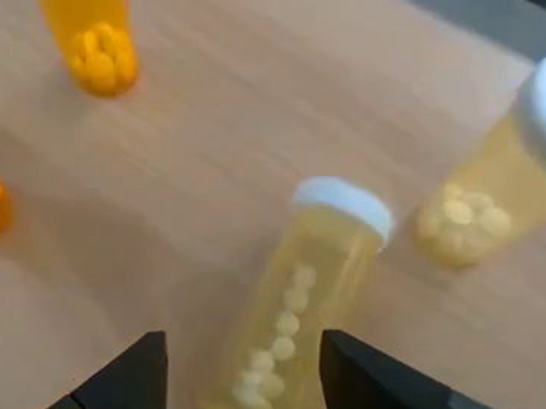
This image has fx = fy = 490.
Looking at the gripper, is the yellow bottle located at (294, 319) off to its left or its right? right
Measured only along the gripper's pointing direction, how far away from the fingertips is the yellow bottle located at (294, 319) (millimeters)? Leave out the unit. 14
